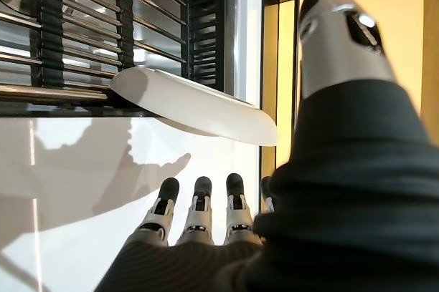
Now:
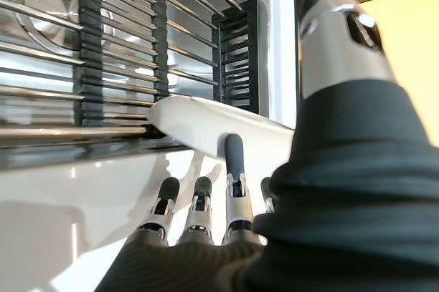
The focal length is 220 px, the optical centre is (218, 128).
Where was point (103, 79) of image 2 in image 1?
[63, 45]
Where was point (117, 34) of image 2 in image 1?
[80, 0]
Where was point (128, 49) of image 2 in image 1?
[91, 16]
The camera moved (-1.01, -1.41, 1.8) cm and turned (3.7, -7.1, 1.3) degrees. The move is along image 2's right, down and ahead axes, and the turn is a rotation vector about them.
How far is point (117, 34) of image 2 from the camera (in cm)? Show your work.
In image 1: (80, 0)
Lens distortion: small
Corrected for the turn = (80, 0) rotated by (-3.7, 7.1, -1.3) degrees = (117, 28)
Disparity in y = 28 - 34 = -6 px, too small to triangulate
Depth ~ 24.0 cm
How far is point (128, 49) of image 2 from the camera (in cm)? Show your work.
In image 1: (91, 16)
Lens distortion: small
Corrected for the turn = (91, 16) rotated by (-3.7, 7.1, -1.3) degrees = (126, 42)
Disparity in y = 42 - 49 = -7 px, too small to triangulate
Depth ~ 24.8 cm
